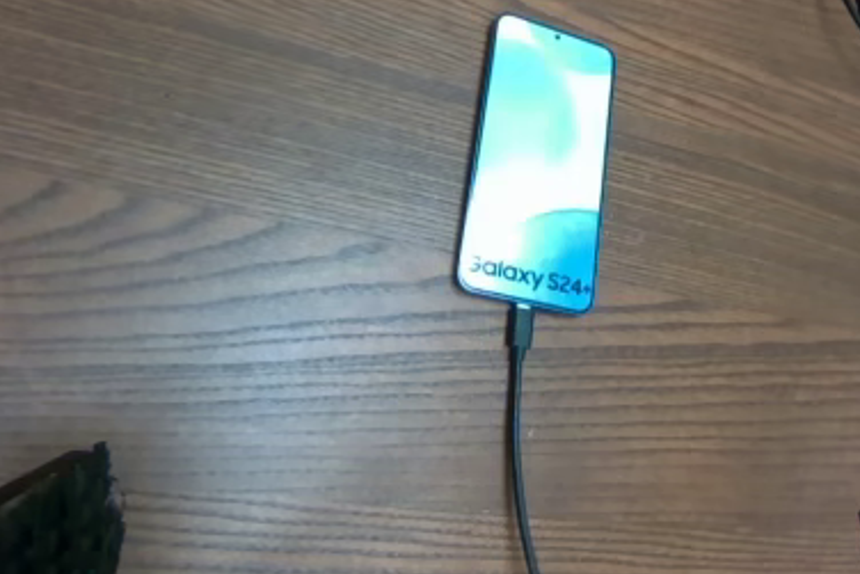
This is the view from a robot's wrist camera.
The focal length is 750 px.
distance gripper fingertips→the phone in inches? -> I'd put it at 12.1in.
